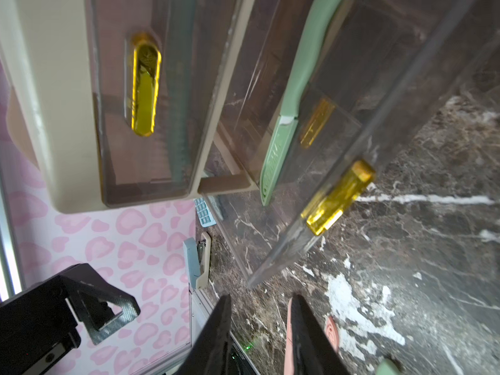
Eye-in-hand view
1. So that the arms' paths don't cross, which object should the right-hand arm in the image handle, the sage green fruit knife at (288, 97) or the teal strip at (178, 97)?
The sage green fruit knife.
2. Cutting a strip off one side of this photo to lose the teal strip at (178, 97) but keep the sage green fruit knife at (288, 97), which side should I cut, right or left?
Left.
